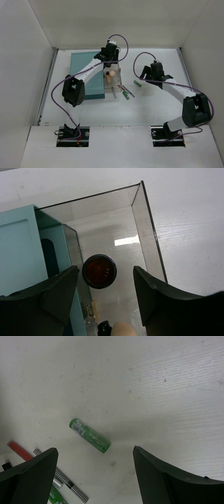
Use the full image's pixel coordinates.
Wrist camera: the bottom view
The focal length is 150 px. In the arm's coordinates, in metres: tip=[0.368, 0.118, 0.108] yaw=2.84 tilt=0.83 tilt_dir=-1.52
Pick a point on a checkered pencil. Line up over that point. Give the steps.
Checkered pencil: at (61, 479)
Where the gripper would land: (116, 437)
Error right in the image ≈ -0.095 m
Error up in the image ≈ -0.075 m
Image right, in the arm's axes = (cos(yaw), sin(yaw)) = (cos(2.84), sin(2.84)) = (-0.955, 0.297)
Image up, in the arm's axes = (-sin(yaw), cos(yaw)) = (-0.297, -0.955)
Move = error right · image right + error up · image up = -0.095 · (-0.955, 0.297) + (-0.075) · (-0.297, -0.955) = (0.113, 0.043) m
Target = tip + move = (0.368, 0.118) + (0.113, 0.043) = (0.481, 0.161) m
Distance to move = √(0.113² + 0.043²) = 0.121 m
Already lined up (within 0.02 m)? 0.121 ≥ 0.02, so no
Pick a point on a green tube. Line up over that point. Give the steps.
Green tube: at (89, 435)
Where the gripper would land: (116, 437)
Error right in the image ≈ -0.038 m
Error up in the image ≈ 0.003 m
Image right, in the arm's axes = (cos(yaw), sin(yaw)) = (cos(2.84), sin(2.84)) = (-0.955, 0.297)
Image up, in the arm's axes = (-sin(yaw), cos(yaw)) = (-0.297, -0.955)
Move = error right · image right + error up · image up = -0.038 · (-0.955, 0.297) + 0.003 · (-0.297, -0.955) = (0.035, -0.014) m
Target = tip + move = (0.368, 0.118) + (0.035, -0.014) = (0.403, 0.104) m
Distance to move = √(0.035² + (-0.014)²) = 0.038 m
Already lined up (within 0.02 m)? 0.038 ≥ 0.02, so no
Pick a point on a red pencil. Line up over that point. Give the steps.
Red pencil: at (19, 450)
Where the gripper would land: (116, 437)
Error right in the image ≈ -0.182 m
Error up in the image ≈ -0.030 m
Image right, in the arm's axes = (cos(yaw), sin(yaw)) = (cos(2.84), sin(2.84)) = (-0.955, 0.297)
Image up, in the arm's axes = (-sin(yaw), cos(yaw)) = (-0.297, -0.955)
Move = error right · image right + error up · image up = -0.182 · (-0.955, 0.297) + (-0.030) · (-0.297, -0.955) = (0.183, -0.025) m
Target = tip + move = (0.368, 0.118) + (0.183, -0.025) = (0.551, 0.093) m
Distance to move = √(0.183² + (-0.025)²) = 0.185 m
Already lined up (within 0.02 m)? 0.185 ≥ 0.02, so no
